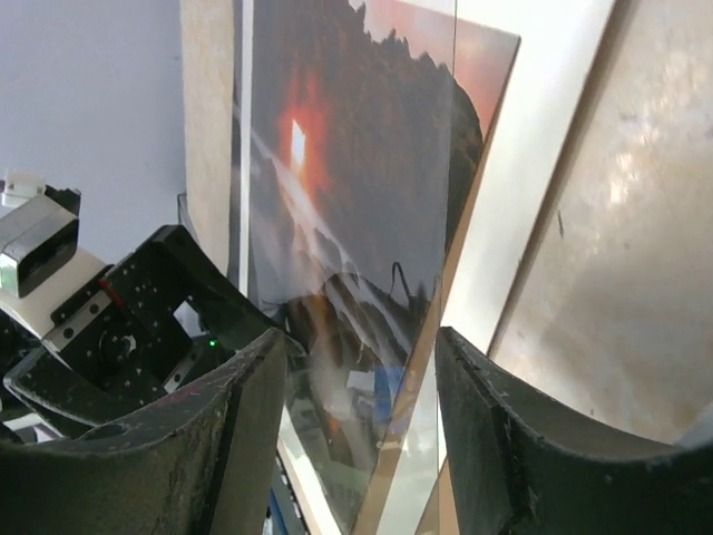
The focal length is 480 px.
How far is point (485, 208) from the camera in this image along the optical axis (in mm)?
157

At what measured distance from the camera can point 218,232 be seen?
0.543 m

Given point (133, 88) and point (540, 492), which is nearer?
point (540, 492)

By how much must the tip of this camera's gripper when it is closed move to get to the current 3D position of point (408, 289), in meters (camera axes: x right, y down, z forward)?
(0.021, -0.012, 0.057)

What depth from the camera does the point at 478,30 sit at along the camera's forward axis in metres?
0.149

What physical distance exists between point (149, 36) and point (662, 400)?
0.686 metres

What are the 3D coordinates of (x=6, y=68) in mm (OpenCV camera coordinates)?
(-412, -234, 576)

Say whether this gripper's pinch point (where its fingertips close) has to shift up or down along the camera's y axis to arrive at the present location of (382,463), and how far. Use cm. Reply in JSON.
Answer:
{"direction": "down", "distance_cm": 8.2}

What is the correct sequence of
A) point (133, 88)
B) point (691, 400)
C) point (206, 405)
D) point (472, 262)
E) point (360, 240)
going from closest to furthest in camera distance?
point (206, 405), point (691, 400), point (472, 262), point (360, 240), point (133, 88)

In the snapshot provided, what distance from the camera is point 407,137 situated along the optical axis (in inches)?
7.53

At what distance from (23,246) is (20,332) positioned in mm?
105

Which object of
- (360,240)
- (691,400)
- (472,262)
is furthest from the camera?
(360,240)

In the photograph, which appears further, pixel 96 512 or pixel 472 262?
pixel 472 262

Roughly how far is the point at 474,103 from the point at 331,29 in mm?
112

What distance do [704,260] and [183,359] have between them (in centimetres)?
31.5

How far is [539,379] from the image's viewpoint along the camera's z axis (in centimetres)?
14.8

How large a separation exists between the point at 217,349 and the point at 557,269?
0.926 ft

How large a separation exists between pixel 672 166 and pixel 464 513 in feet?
0.295

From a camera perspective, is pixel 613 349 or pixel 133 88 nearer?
pixel 613 349

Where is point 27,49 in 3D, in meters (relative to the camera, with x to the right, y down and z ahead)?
(-0.385, -0.255, 0.573)

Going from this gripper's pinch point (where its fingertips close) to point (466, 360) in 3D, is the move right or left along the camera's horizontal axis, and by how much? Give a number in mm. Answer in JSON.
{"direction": "right", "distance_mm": 25}

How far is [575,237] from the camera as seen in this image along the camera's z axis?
13.0 centimetres

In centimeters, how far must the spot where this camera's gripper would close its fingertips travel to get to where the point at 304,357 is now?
20.1

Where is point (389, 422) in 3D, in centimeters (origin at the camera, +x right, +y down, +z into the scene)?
(1.6, 7.7, 23.9)

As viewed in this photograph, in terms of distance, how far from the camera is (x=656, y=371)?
4.46 inches

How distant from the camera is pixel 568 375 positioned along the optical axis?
0.138 meters

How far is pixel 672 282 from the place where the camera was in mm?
107
